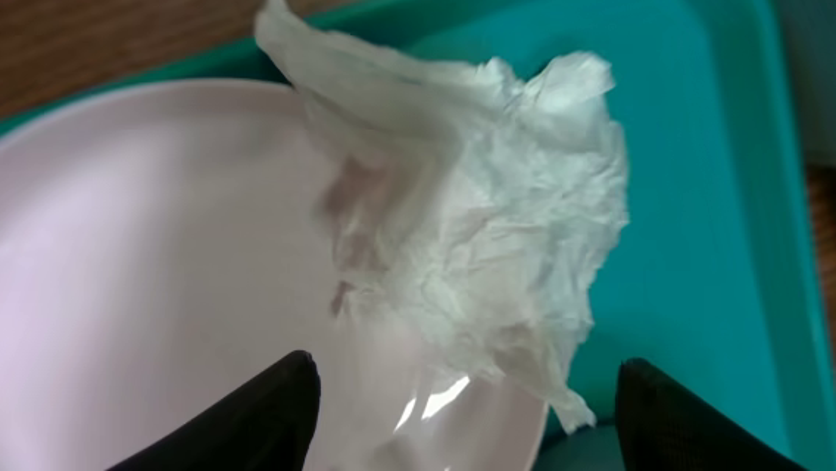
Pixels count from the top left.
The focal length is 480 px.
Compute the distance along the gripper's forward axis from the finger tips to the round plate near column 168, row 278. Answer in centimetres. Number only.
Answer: 4.8
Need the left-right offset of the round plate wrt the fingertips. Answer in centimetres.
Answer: 9.0 to the left
